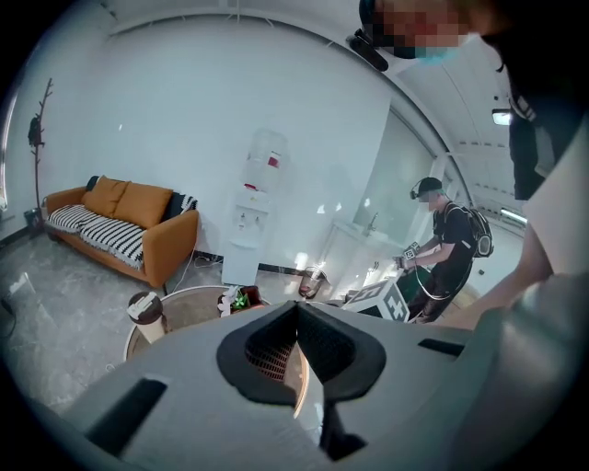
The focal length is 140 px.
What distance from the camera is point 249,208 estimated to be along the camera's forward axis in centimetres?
99.7

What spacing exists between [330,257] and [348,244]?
302 millimetres

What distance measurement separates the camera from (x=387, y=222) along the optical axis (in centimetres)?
185.0

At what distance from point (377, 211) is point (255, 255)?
1.65 m

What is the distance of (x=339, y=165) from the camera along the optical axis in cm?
133.1

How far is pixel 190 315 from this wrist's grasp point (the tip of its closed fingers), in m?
0.60

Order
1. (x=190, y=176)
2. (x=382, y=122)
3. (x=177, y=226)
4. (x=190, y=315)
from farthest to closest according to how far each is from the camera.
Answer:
(x=382, y=122) → (x=190, y=176) → (x=177, y=226) → (x=190, y=315)

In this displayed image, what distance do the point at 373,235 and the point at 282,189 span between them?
1270 mm

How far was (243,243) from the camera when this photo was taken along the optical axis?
107.5 cm

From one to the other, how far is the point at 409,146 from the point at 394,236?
1.42 metres

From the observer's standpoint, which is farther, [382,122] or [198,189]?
[382,122]

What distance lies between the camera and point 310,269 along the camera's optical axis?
166.3 cm

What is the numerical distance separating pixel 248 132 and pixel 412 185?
239.9 cm

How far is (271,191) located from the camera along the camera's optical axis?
1.13 metres

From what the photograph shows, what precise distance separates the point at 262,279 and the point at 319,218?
0.90 metres

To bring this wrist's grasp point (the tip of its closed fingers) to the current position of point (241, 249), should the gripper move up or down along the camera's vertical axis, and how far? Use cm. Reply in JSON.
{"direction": "down", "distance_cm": 8.0}

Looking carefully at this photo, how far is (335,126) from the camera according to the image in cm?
117.8

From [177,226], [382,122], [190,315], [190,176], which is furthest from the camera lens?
[382,122]

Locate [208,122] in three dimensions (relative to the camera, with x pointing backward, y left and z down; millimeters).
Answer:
(-927, 757, -979)

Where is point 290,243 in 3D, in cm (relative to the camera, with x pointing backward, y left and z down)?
(-152.6, 4.3, 10.9)

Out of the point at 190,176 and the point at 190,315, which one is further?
the point at 190,176

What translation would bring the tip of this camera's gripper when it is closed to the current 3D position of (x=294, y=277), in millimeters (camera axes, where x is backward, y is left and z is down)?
(-1561, 0, 486)

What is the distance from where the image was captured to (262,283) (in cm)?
137.8

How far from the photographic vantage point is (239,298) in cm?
43.9

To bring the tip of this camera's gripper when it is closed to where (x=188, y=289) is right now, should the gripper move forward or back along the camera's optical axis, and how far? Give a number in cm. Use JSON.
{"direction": "forward", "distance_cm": 39.5}

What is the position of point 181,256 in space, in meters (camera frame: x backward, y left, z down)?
(-0.983, 0.943, 0.192)

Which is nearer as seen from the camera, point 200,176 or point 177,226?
point 177,226
